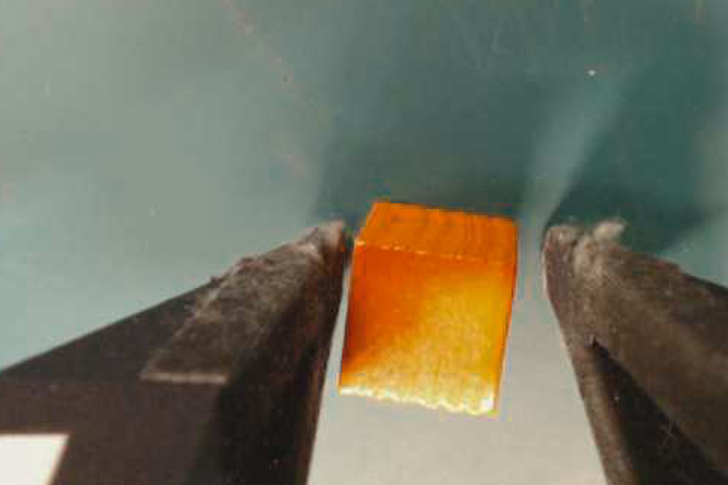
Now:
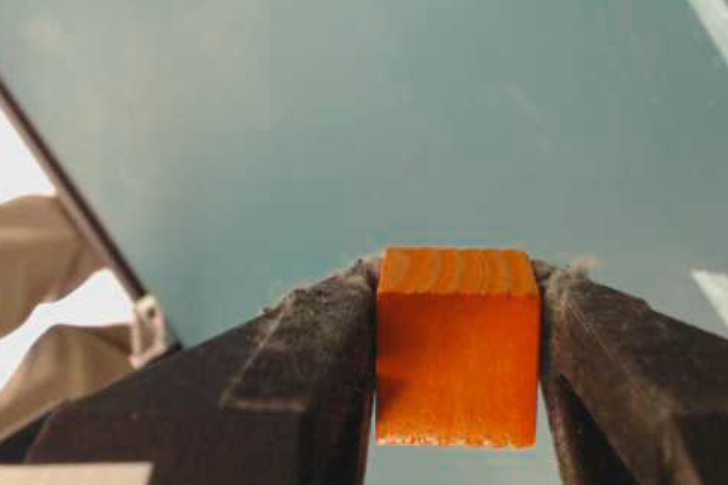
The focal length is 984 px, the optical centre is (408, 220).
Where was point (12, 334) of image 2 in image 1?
out of view
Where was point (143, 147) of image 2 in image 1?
out of view
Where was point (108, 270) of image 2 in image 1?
out of view
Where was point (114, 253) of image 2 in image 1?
out of view
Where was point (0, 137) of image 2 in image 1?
out of view
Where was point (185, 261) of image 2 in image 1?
out of view
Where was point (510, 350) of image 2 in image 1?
moved
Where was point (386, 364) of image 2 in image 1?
moved
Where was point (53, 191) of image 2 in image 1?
out of view
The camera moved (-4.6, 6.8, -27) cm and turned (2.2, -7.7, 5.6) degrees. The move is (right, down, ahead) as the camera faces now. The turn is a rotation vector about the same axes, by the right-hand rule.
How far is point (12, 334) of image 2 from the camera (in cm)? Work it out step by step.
Match in image 1: out of view, so can't triangulate
Depth by eye ~ 51.6 cm
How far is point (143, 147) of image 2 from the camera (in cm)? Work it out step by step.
Match in image 1: out of view, so can't triangulate
Depth by eye ~ 48.9 cm
